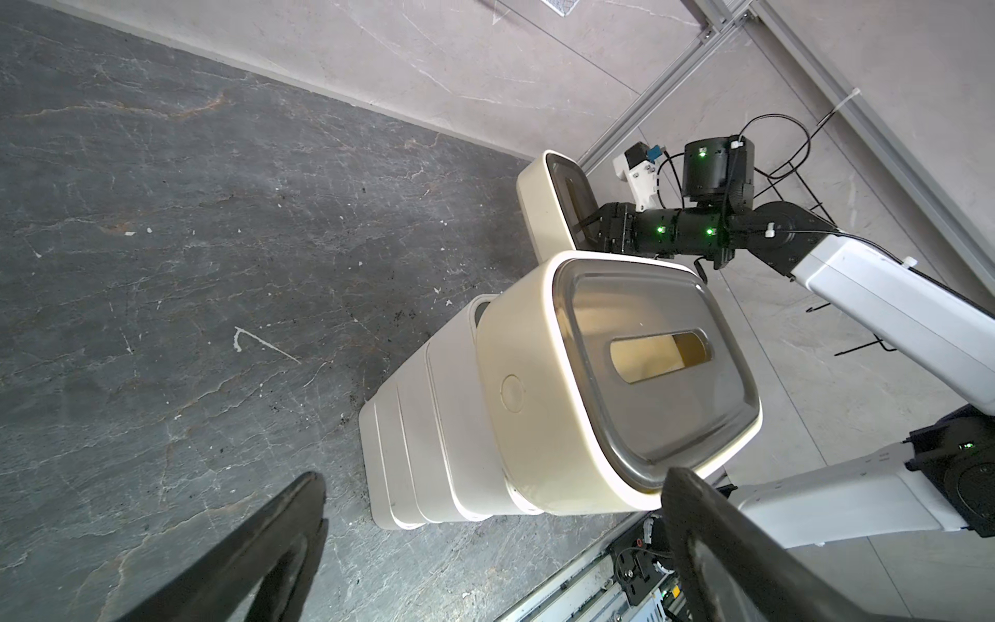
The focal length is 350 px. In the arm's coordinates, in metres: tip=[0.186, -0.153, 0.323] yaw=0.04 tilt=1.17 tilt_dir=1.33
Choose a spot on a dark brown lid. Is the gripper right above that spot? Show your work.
Dark brown lid: at (664, 415)
Going straight down, the gripper lands at: (302, 538)
Gap right in the picture ≈ 0.103 m
Gap up in the picture ≈ 0.041 m
Picture right, in the arm's axes = (cos(yaw), sin(yaw)) = (cos(0.04), sin(0.04)) = (0.999, 0.040)
Picture up, in the arm's axes = (-sin(yaw), cos(yaw)) = (-0.040, 0.999)
Move = gap right × picture right + gap up × picture up = 0.103 × (0.999, 0.040) + 0.041 × (-0.040, 0.999) = (0.101, 0.045) m
Goal = tip + move = (0.186, -0.153) + (0.101, 0.045) = (0.287, -0.108) m
Distance to move = √(0.101² + 0.045²) = 0.111 m
Lined up (within 0.02 m)? 0.111 ≥ 0.02, so no
